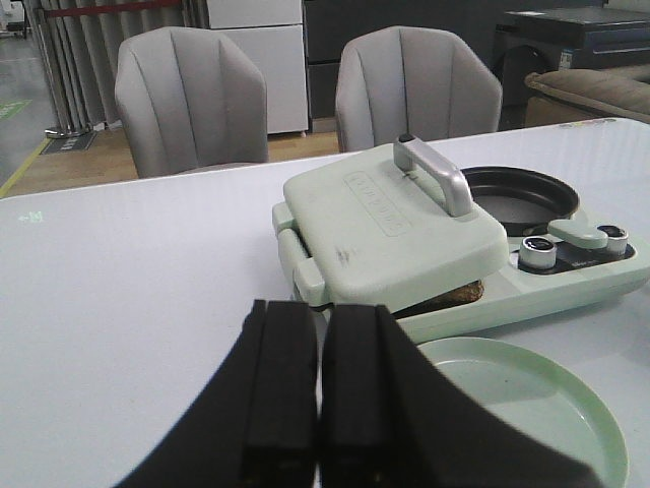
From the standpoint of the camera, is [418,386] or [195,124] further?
[195,124]

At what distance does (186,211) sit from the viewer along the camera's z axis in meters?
0.781

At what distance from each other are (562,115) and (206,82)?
1253 millimetres

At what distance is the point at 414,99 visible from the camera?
147.6 centimetres

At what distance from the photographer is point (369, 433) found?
8.0 cm

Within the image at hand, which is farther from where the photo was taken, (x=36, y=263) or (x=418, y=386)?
(x=36, y=263)

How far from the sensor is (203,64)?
5.565 ft

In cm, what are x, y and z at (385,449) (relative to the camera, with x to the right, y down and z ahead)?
(0.9, 3.6, 7.8)

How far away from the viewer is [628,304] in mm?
529

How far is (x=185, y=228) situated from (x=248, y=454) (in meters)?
0.688

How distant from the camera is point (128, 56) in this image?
157.1 cm

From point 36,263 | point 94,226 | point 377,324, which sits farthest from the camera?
point 94,226

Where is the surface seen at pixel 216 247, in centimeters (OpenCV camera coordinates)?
(-14.8, 3.6, 67.8)

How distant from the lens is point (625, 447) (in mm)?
352

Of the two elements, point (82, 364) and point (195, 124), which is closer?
point (82, 364)

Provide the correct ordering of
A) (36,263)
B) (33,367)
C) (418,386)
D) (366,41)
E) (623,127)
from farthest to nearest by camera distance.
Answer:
(366,41) → (623,127) → (36,263) → (33,367) → (418,386)

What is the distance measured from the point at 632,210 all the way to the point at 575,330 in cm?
31.5

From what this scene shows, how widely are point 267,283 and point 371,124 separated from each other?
93.7cm

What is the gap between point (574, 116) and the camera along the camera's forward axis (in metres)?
1.736

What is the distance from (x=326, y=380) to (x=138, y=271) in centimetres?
58.7

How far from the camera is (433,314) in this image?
439mm

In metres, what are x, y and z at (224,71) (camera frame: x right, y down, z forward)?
(-0.343, -0.508, 1.700)

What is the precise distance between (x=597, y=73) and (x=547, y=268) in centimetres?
153.7
